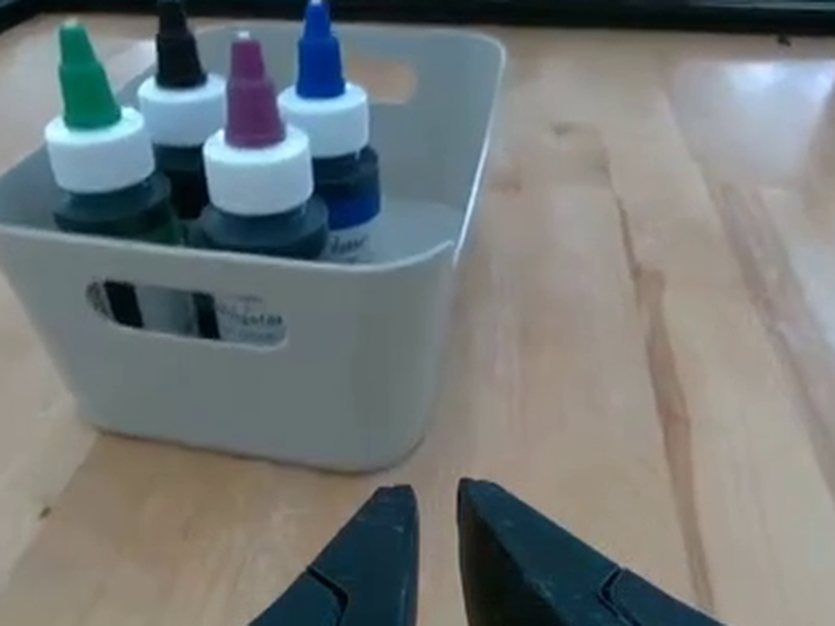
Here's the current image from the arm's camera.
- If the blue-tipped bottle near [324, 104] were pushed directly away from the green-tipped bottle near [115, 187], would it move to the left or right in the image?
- Right
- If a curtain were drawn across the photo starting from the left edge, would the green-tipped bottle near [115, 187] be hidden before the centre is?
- Yes
